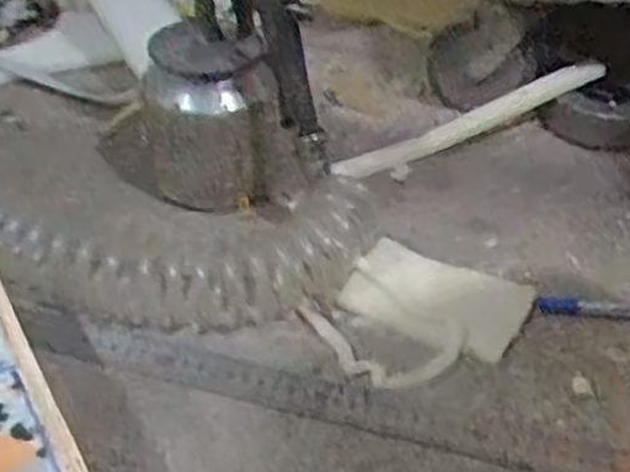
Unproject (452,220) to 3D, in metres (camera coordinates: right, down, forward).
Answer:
(0.110, -0.012, 0.688)

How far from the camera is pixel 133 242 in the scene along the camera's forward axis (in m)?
0.626

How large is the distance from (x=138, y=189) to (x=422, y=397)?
283 mm

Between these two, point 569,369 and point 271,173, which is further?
point 271,173

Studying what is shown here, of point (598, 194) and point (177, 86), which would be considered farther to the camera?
point (598, 194)

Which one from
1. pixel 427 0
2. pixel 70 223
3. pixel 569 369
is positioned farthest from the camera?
pixel 427 0

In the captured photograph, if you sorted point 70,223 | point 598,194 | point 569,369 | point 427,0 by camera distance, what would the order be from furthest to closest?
point 427,0, point 598,194, point 70,223, point 569,369

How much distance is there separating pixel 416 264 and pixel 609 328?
0.141 metres

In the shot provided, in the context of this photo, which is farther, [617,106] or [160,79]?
[617,106]

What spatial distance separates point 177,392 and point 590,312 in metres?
0.290

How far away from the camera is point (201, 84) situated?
24.17 inches

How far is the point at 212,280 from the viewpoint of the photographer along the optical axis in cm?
59.4

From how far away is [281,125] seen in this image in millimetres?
636

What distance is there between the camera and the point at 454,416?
52.8 cm

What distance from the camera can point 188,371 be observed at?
0.547 meters

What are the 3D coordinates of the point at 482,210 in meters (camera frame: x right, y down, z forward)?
(0.137, -0.021, 0.700)

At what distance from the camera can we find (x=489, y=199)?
0.713m

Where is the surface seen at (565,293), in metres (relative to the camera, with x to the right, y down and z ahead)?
(0.180, 0.041, 0.615)

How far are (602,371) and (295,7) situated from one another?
30.7 cm

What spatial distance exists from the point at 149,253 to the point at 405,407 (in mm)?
206

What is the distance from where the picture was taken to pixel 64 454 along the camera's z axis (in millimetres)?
383

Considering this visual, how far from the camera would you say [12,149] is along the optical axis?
0.711 meters

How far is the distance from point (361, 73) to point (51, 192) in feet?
1.113
